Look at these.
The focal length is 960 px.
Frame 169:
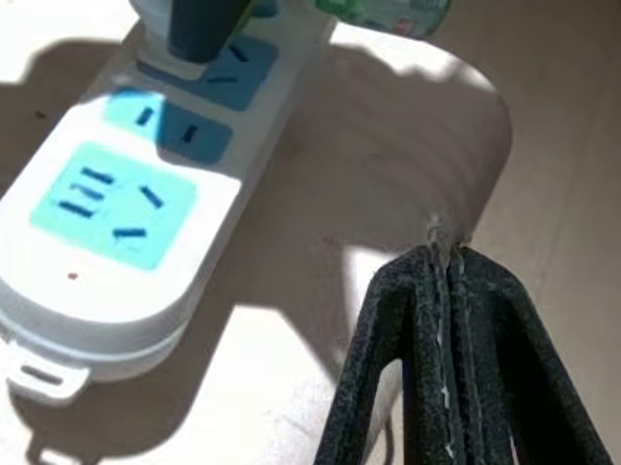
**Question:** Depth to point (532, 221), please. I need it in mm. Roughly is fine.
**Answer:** 1267 mm.

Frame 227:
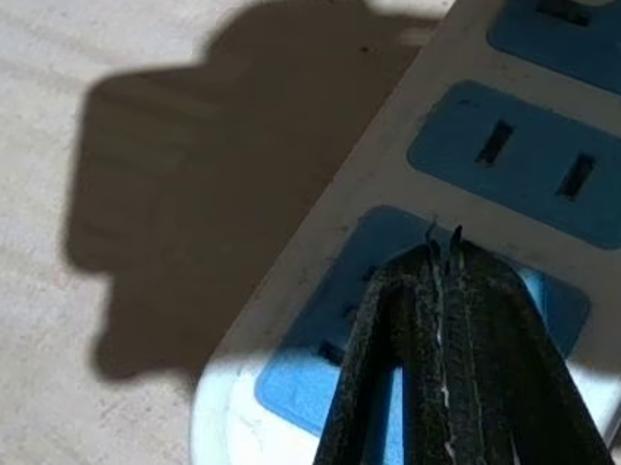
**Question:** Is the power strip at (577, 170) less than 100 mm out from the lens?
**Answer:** No.

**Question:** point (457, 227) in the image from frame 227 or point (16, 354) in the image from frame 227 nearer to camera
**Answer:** Point (457, 227) in the image from frame 227.

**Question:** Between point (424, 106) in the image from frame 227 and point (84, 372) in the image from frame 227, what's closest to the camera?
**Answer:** Point (424, 106) in the image from frame 227.

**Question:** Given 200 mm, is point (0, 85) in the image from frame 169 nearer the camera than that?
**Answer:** No.

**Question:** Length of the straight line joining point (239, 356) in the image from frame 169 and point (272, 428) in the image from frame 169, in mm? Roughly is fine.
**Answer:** 29 mm.

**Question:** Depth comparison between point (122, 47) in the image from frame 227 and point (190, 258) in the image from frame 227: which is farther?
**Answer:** Point (122, 47) in the image from frame 227.

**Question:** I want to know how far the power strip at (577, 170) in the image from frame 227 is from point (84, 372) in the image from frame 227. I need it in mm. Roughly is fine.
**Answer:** 95 mm.

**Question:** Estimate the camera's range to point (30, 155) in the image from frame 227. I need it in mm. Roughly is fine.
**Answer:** 204 mm.

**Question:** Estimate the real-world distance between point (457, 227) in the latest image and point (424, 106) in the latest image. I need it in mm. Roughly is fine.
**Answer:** 24 mm.

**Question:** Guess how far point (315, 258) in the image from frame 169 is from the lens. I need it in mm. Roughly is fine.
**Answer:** 352 mm.

